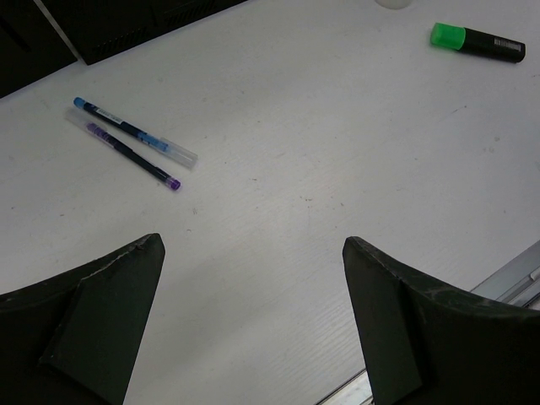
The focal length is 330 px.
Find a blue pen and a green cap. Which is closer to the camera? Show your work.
Blue pen: at (180, 155), depth ≈ 33.0 cm
Green cap: at (445, 35), depth ≈ 36.8 cm
Depths: 33.0 < 36.8
Closer: blue pen
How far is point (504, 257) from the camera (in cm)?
32.3
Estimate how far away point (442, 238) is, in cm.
32.5
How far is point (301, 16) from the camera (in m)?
0.384
